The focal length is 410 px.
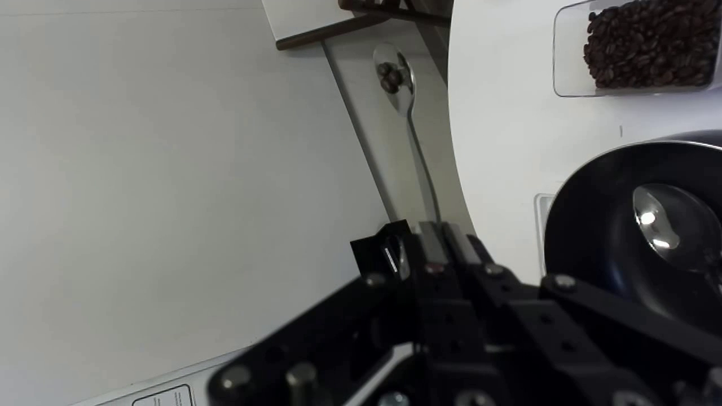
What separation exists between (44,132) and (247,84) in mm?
636

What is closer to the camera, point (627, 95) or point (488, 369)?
point (488, 369)

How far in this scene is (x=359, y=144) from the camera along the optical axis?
1604 millimetres

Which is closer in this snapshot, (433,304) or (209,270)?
(433,304)

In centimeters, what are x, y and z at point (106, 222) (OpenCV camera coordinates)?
(-71.1, 5.2, 115.7)

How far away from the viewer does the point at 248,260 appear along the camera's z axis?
1270 millimetres

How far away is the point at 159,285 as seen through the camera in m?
1.151

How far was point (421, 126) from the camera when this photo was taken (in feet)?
5.719

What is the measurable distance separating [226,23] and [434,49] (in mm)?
940

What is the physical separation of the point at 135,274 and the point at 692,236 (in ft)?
3.953

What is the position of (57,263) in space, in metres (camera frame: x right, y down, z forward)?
(-0.786, 0.156, 1.074)

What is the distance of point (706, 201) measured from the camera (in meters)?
0.389

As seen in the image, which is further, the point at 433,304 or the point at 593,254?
the point at 593,254

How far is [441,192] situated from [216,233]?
0.857 m

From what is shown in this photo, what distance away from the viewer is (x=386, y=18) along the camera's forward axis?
63.80 inches

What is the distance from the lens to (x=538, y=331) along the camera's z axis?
93mm

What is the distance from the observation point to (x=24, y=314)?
100.7 cm

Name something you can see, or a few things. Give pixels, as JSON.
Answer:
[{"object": "spoon", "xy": [403, 104]}]
